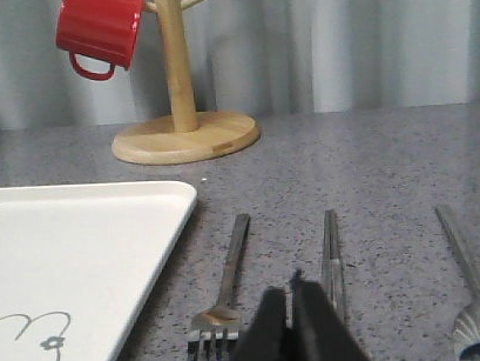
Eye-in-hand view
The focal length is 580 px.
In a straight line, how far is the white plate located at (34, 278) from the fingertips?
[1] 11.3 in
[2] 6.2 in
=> 1
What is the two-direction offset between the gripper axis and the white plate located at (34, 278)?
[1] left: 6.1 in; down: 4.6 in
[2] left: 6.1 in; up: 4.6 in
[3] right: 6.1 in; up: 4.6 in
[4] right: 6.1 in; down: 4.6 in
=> 1
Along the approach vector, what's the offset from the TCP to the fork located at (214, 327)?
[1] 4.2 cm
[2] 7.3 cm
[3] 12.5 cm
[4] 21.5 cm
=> 3
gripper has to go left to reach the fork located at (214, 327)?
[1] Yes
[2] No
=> 1
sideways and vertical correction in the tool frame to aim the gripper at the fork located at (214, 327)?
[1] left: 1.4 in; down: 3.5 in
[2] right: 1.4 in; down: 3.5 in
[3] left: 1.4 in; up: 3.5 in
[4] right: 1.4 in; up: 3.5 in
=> 1
